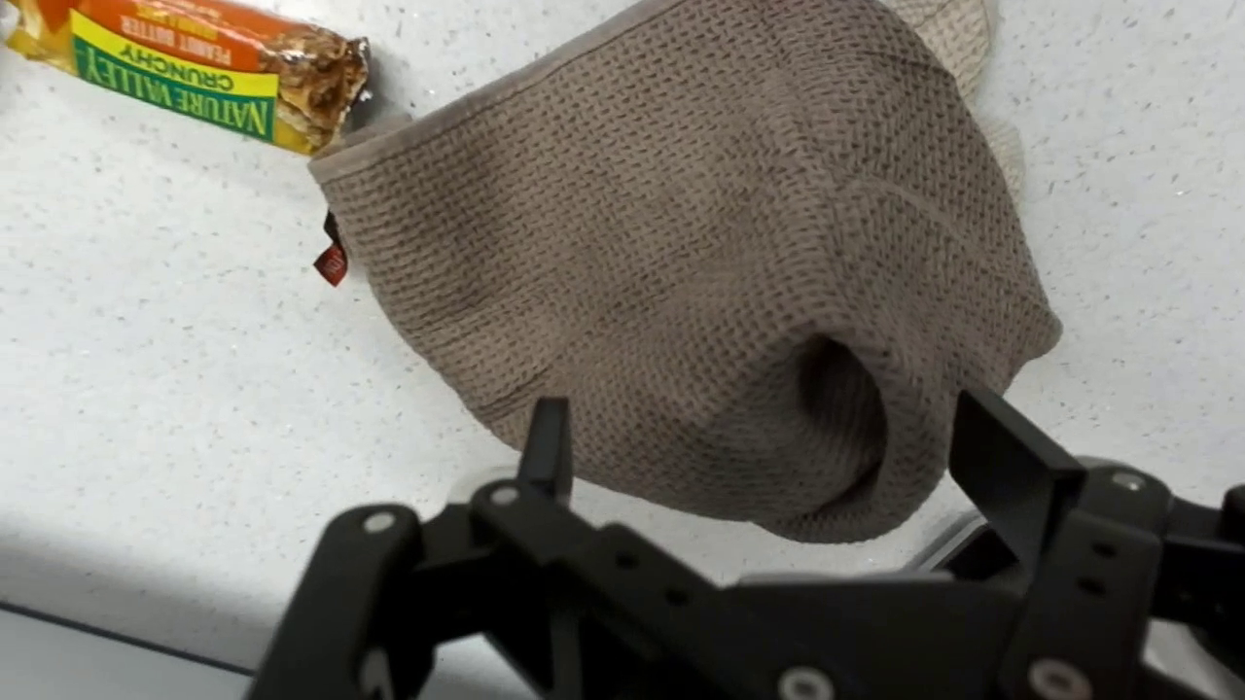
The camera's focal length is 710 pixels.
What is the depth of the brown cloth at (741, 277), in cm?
24.5
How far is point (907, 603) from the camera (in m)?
0.089
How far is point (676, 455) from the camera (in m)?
0.217
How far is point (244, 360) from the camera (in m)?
0.334
